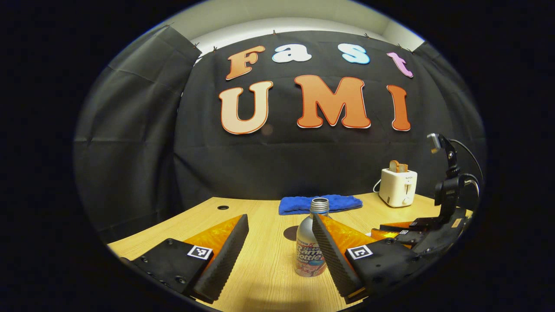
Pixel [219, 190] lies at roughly 639 mm from the camera.
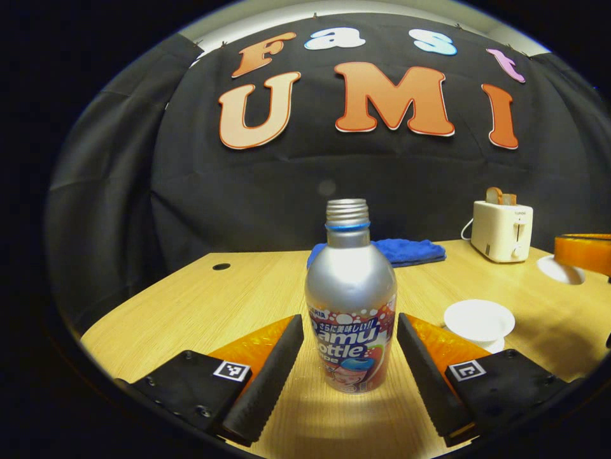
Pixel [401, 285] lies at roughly 317 mm from the camera.
